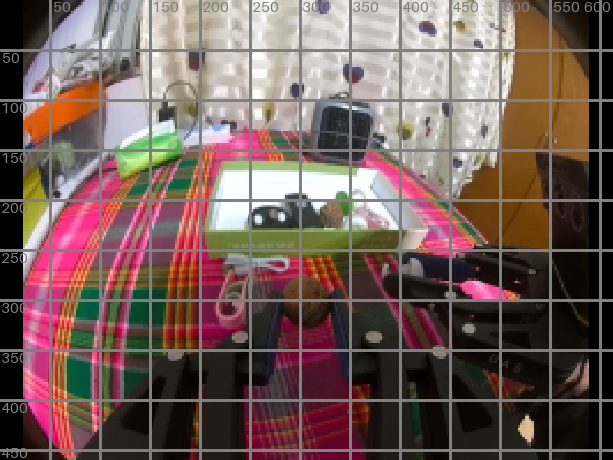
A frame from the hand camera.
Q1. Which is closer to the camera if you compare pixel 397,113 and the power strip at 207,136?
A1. the power strip at 207,136

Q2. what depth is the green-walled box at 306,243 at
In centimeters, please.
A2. 19.9 cm

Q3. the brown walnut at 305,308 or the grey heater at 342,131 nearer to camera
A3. the brown walnut

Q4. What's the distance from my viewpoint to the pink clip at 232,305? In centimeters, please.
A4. 15.4 cm

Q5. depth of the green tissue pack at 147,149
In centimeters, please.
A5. 28.9 cm

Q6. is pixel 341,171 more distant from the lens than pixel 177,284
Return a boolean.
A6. true

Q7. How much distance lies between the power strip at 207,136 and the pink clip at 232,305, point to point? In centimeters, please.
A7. 39.7 cm

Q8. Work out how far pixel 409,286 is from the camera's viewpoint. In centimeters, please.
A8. 12.4 cm

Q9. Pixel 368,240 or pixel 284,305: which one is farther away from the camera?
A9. pixel 368,240

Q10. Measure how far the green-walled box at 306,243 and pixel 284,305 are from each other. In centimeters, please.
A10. 9.7 cm

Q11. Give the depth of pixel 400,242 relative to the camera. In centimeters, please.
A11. 22.9 cm

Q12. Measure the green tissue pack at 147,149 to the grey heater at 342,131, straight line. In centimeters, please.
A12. 35.6 cm

